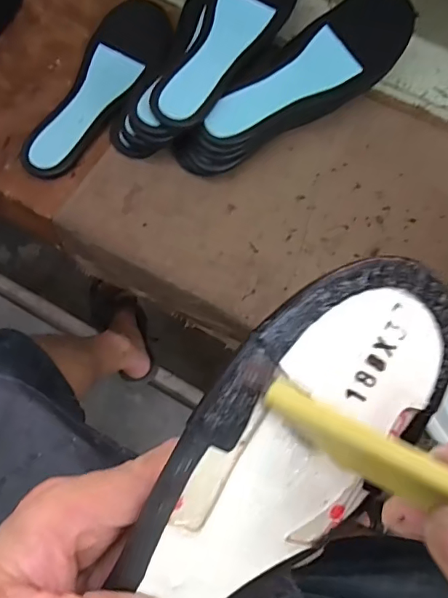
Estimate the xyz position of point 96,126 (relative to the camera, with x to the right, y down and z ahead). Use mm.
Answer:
(-127, -171, 487)

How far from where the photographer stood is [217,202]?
46.9cm

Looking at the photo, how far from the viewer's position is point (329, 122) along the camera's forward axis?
0.511m

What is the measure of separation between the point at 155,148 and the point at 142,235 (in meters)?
0.091

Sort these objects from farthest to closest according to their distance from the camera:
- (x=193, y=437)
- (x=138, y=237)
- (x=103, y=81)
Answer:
(x=103, y=81)
(x=138, y=237)
(x=193, y=437)

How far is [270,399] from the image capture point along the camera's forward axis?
0.136m

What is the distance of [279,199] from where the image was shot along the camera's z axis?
477mm

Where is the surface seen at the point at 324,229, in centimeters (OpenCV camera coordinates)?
(9.4, -6.5, 47.0)

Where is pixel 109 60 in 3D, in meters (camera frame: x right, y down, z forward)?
(-0.121, -0.250, 0.518)

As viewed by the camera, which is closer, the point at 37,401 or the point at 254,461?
the point at 254,461

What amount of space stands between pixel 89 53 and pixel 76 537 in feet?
1.653

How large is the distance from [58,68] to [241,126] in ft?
0.733

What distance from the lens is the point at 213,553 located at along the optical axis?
16.8cm

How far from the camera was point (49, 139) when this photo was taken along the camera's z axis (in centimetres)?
47.3

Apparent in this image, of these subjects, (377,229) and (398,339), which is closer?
(398,339)

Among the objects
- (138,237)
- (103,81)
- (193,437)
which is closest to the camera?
(193,437)

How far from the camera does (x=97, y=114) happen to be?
1.610 ft

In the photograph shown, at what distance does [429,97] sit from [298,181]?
16.9 cm

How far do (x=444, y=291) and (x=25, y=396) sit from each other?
1.564 feet

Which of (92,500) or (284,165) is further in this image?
(284,165)

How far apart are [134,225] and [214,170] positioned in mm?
93

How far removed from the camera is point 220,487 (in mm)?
154

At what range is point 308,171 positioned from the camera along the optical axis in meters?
0.492
